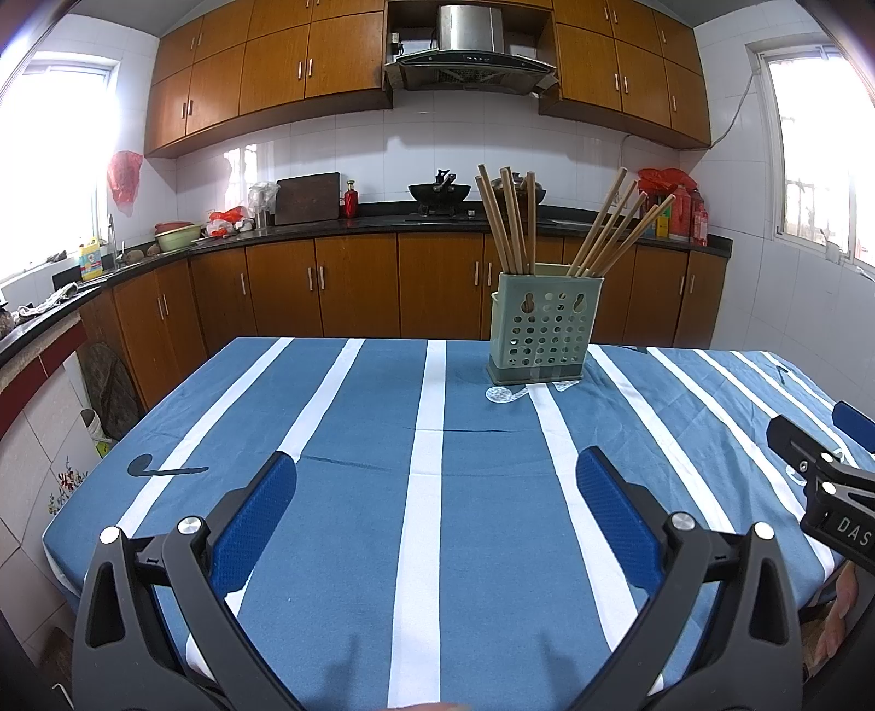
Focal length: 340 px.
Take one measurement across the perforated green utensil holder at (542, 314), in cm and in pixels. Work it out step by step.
Actual span ≈ 15.5 cm
Edges: (541, 382), (549, 264)
Span in the image = √((549 - 541)² + (382 - 264)²) = 118 px
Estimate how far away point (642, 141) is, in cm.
164.3
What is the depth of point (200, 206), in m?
1.796
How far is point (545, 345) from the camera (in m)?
0.411
